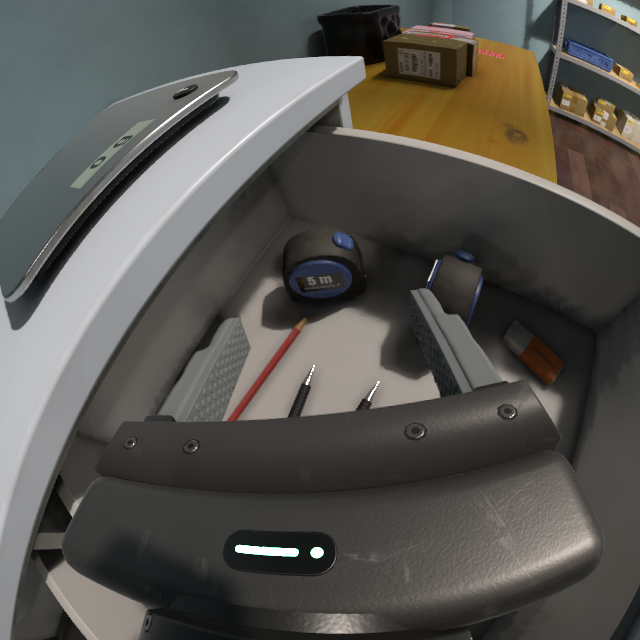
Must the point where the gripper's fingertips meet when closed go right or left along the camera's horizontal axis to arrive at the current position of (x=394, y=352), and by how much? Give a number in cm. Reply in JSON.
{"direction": "right", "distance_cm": 6.0}

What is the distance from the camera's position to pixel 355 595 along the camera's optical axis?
0.030 m

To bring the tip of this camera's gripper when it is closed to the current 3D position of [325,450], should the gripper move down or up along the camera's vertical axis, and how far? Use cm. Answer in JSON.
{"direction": "down", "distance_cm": 2.6}

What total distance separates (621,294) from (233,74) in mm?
338

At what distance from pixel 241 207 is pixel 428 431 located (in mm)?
270

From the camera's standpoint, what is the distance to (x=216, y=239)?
26.0 centimetres

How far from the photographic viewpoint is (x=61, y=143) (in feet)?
0.967

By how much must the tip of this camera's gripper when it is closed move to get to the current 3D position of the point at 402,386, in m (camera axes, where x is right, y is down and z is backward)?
(0.064, 0.054, -0.083)

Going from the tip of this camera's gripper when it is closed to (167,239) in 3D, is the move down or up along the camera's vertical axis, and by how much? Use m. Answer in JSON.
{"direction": "up", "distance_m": 0.034}

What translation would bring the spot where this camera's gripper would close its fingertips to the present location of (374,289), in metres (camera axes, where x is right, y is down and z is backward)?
(0.048, -0.029, -0.129)

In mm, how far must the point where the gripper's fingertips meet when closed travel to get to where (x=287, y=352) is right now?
124

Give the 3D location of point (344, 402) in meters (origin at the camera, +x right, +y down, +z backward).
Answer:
(0.020, 0.067, -0.239)

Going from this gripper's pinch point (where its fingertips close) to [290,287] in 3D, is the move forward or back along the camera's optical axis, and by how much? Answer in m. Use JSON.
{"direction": "forward", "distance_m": 0.112}

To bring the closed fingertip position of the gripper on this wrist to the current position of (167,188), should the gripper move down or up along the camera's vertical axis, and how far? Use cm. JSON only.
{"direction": "up", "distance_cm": 6.0}

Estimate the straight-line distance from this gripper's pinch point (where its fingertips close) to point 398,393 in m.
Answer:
0.117

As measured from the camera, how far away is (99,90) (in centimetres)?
30.0

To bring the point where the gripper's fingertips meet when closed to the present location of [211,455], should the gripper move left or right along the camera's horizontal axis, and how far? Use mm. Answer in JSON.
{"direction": "left", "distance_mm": 27}

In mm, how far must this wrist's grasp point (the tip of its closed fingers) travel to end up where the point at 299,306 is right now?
138

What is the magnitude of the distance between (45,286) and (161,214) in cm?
8.1

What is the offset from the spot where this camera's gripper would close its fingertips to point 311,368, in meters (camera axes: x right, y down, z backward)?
(-0.010, 0.041, -0.105)
